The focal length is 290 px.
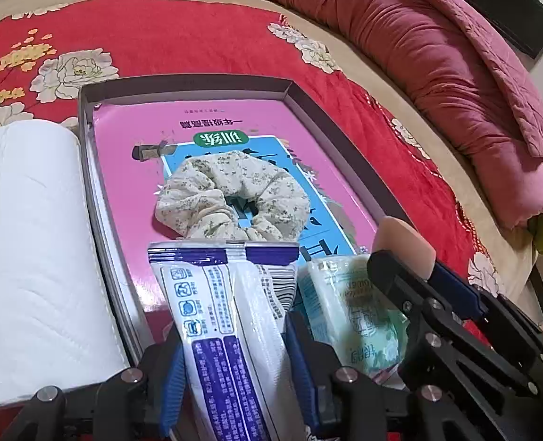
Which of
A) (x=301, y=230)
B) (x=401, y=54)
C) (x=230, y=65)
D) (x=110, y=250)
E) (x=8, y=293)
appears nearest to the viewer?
(x=8, y=293)

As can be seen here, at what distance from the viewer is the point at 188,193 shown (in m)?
0.170

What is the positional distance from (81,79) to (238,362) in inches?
12.90

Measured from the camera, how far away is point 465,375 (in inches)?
2.76

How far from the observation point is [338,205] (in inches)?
9.82

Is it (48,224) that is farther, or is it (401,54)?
(401,54)

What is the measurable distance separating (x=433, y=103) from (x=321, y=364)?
0.633 m

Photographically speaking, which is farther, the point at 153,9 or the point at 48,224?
the point at 153,9

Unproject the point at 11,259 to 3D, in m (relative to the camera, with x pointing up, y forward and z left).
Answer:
(-0.011, 0.069, 0.089)

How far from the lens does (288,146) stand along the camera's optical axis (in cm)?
27.3

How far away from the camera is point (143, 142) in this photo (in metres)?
0.209

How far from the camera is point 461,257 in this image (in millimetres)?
291

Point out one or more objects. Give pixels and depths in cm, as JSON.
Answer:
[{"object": "red floral blanket", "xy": [173, 39], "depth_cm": 34.9}, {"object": "white-and-blue wipes packet", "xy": [229, 341], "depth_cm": 10.0}, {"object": "grey tray", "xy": [293, 88], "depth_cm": 30.7}, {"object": "pink book", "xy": [130, 138], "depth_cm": 20.5}]

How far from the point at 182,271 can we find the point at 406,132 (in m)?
0.429

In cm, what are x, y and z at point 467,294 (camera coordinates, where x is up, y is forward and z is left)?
(-3.8, 13.2, -11.2)

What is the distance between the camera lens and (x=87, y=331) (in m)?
0.077

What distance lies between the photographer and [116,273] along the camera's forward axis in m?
0.147

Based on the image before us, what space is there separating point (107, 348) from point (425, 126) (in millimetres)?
621
